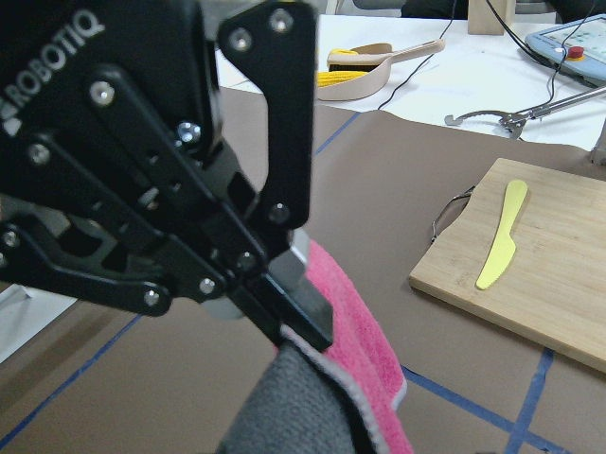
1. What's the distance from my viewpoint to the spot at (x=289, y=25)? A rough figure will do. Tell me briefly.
Roughly 0.11 meters from the viewpoint.
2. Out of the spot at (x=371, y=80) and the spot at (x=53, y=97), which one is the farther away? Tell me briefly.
The spot at (x=371, y=80) is further.
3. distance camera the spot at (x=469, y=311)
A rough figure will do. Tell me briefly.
0.44 meters, roughly.
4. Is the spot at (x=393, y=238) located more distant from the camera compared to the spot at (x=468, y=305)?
Yes.
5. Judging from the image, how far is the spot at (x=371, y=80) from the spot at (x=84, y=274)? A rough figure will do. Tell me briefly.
Close to 0.97 meters.
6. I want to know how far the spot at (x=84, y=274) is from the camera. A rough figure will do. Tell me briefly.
Maybe 0.15 meters.
